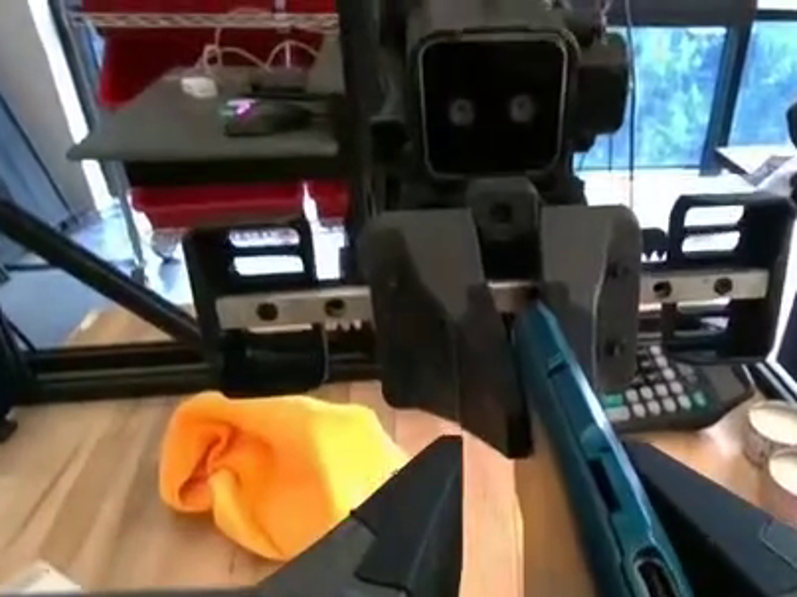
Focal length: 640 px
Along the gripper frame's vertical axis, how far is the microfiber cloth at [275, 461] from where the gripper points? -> 18.2 cm down
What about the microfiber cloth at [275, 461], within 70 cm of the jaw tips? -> yep
